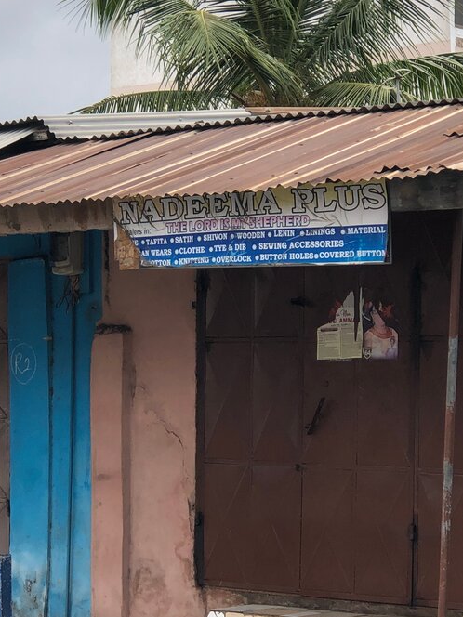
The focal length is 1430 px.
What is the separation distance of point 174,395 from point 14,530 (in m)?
1.78

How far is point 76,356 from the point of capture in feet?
33.7

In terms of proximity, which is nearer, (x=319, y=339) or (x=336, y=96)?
(x=319, y=339)

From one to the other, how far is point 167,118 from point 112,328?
1596mm

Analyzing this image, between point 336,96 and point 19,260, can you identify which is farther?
point 336,96

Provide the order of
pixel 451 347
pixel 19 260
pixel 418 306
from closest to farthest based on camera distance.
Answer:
pixel 451 347, pixel 418 306, pixel 19 260

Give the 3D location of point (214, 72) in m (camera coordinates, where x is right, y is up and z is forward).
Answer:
(-0.20, 2.75, 16.77)

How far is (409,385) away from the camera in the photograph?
8.69 metres

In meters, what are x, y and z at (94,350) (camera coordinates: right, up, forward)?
(-0.97, -0.30, 10.05)

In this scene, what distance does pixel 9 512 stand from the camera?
10.5 meters

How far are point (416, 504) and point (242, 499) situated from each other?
4.22 ft

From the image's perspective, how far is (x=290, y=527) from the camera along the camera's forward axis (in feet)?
29.9

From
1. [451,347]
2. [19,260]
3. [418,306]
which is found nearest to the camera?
[451,347]

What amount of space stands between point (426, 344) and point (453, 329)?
5.88 ft

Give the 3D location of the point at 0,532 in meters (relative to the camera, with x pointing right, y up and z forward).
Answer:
(-1.73, -1.68, 10.63)

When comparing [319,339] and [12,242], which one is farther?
[12,242]

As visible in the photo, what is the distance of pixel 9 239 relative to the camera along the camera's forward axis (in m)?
10.7

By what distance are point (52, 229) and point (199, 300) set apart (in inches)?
59.0

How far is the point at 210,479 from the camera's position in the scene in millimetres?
9499

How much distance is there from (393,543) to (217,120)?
3256 mm

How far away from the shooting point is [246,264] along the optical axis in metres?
7.43

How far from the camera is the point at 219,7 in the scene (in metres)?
17.4

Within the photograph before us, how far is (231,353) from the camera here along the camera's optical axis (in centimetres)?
946
